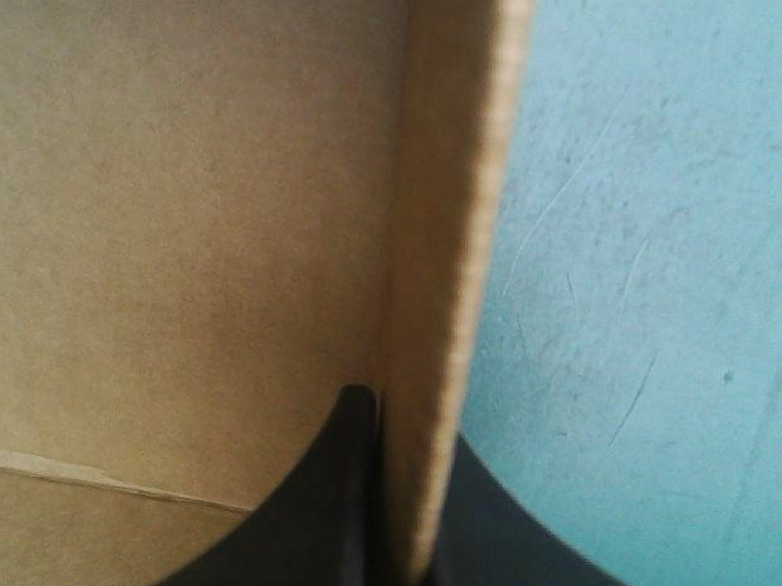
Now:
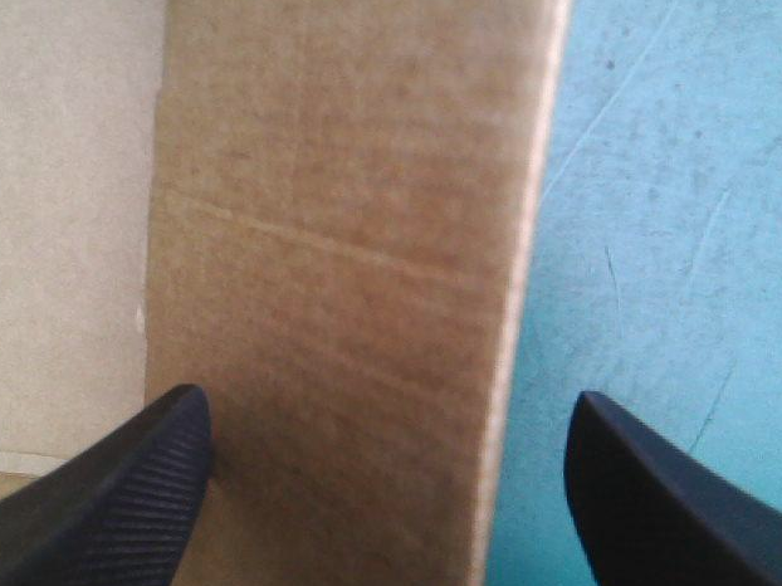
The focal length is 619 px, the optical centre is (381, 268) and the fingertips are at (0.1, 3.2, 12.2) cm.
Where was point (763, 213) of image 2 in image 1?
[671, 255]
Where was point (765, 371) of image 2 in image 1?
[677, 359]
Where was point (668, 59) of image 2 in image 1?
[605, 158]
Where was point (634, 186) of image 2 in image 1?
[585, 236]
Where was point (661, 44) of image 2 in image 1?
[600, 149]
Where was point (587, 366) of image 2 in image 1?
[556, 353]
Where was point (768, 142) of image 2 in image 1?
[672, 210]
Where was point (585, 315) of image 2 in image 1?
[554, 318]
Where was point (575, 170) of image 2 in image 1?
[546, 224]
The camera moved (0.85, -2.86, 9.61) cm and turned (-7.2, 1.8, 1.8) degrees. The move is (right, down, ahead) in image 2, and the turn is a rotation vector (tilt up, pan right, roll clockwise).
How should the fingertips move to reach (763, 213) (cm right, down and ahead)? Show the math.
Match in image 1: (671, 255)
Lens distortion: small
Corrected for the turn = (671, 255) rotated by (7.2, -1.8, -1.8) degrees = (649, 168)
Disparity in x = 649 - 763 = -114 px
Pixels from centre = 649 - 381 = 268 px
Depth = (focal length * move right - pixels from centre * move ahead) / disparity = (619 * 0.85 - 268 * 9.61) / (-114) = (526.15 - 2575.48) / (-114) = -2049.33 / (-114) = 18.0 cm
Right of the camera = (x - centre x) * depth / focal length = (763 - 381) * 18.0 / 619 = 11.1 cm
Down from the camera = (y - centre y) * depth / focal length = (213 - 268) * 18.0 / 619 = -1.6 cm
Offset = (right, down, depth) - fingertips = (11.1, -1.6, 18.0) - (0.1, 3.2, 12.2) = (11.0, -4.8, 5.8) cm
Is that point where the fingertips would close? no
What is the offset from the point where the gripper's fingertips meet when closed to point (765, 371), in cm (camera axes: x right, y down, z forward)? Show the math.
Match in image 1: (677, 359)
Lens distortion: small
Corrected for the turn = (677, 359) rotated by (7.2, -1.8, -1.8) degrees = (652, 271)
Disparity in x = 652 - 765 = -113 px
Pixels from centre = 652 - 381 = 271 px
Depth = (focal length * move right - pixels from centre * move ahead) / disparity = (619 * 0.85 - 271 * 9.61) / (-113) = (526.15 - 2604.31) / (-113) = -2078.16 / (-113) = 18.4 cm
Right of the camera ≈ 11.3 cm
Down from the camera ≈ 3.0 cm
Offset = (right, down, depth) - fingertips = (11.3, 3.0, 18.4) - (0.1, 3.2, 12.2) = (11.2, -0.2, 6.2) cm
Is that point where the fingertips would close? no
